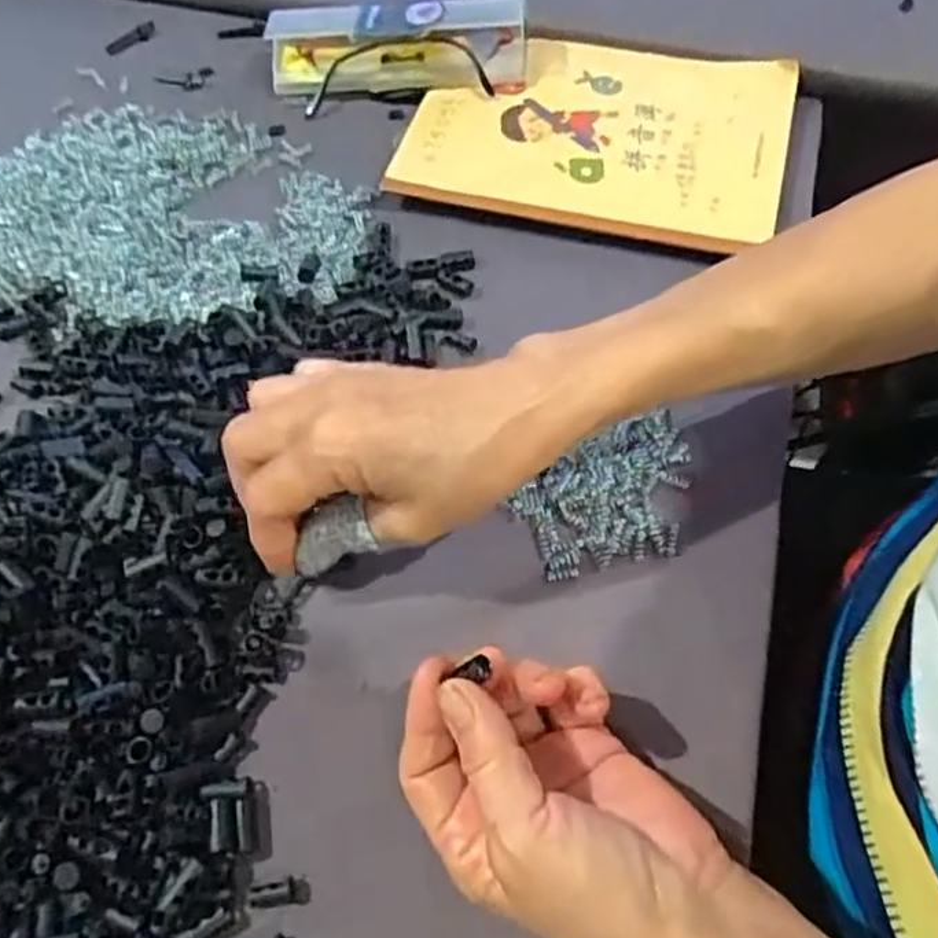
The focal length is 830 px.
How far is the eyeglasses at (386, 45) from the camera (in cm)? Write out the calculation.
Edges: (305, 109), (494, 86)
Real size ≈ 11.2 cm
Apparent size = √((494 − 305)² + (109 − 86)²) = 190 px
Depth = focal length × real size ÷ apparent size = 830 × 11.2 ÷ 190 = 48.9 cm
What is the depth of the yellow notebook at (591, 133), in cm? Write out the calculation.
Edges: (416, 108), (787, 163)
Real size ≈ 21.1 cm
Apparent size = √((787 − 416)² + (163 − 108)²) = 375 px
Depth = focal length × real size ÷ apparent size = 830 × 21.1 ÷ 375 = 46.7 cm
